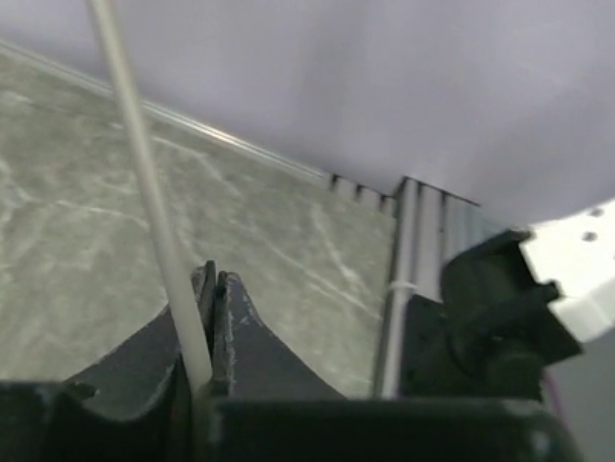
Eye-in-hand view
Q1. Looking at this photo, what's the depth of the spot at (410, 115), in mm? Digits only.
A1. 661

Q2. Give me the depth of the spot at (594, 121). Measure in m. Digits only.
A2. 0.632

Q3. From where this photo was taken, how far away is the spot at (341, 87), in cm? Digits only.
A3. 65.3

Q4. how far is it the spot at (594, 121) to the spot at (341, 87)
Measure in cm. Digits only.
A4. 25.6

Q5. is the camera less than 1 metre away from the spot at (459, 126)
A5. Yes

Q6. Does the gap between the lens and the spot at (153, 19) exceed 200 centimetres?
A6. No

